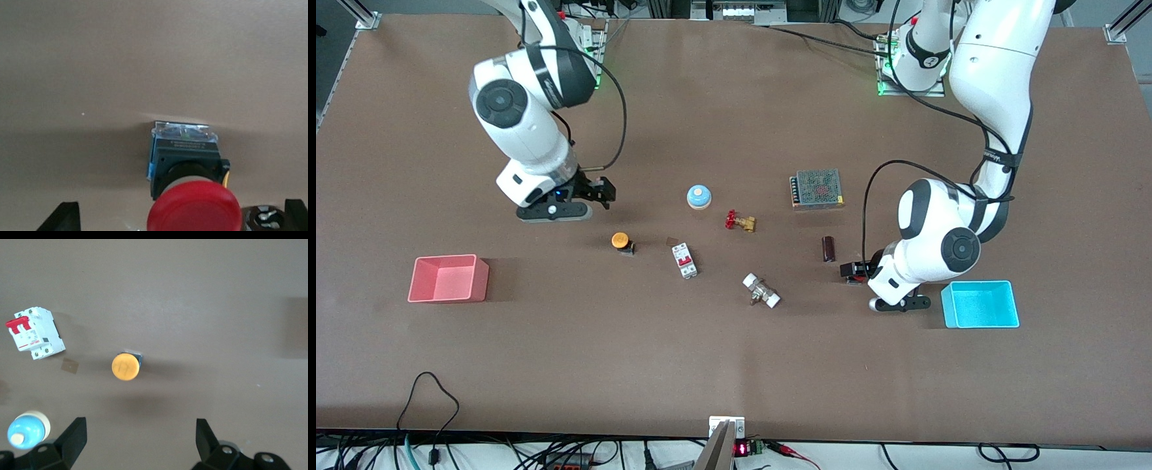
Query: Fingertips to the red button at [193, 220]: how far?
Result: It's 2.9 cm.
